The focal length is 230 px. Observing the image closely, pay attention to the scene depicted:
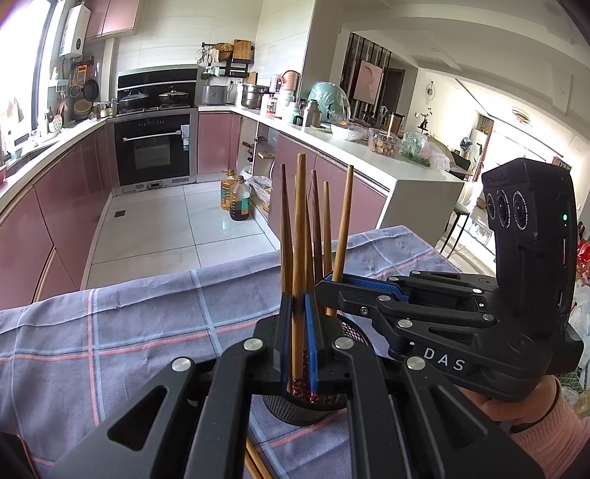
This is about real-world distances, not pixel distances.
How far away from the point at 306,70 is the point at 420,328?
6.056 ft

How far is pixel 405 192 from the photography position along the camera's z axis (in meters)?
0.67

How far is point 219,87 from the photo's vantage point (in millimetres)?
1860

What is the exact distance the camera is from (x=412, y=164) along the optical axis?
0.90m

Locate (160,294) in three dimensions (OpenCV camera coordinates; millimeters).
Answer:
(-180, 74, 269)

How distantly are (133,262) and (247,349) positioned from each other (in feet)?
5.08

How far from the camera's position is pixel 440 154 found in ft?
2.97

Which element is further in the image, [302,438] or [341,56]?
[341,56]

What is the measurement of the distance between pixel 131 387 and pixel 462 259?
3.19 metres

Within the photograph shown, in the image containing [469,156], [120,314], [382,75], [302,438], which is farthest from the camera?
[469,156]

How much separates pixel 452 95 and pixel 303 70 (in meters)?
4.76

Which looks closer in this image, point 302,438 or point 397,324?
point 397,324

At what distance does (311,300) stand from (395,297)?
54 mm

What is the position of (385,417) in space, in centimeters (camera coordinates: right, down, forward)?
(2.4, 4.7, 4.5)

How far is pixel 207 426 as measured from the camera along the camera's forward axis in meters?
0.04

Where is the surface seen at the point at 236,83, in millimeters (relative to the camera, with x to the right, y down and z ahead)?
(-673, -1771, 2164)

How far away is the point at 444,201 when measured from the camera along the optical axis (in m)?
0.87

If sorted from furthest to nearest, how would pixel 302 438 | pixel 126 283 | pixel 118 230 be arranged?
1. pixel 118 230
2. pixel 126 283
3. pixel 302 438

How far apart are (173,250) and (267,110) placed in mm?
1263

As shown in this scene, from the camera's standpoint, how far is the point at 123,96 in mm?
1538

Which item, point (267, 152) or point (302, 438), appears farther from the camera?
point (267, 152)

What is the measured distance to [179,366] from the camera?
0.06 metres

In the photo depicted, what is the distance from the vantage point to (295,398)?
5.12 inches
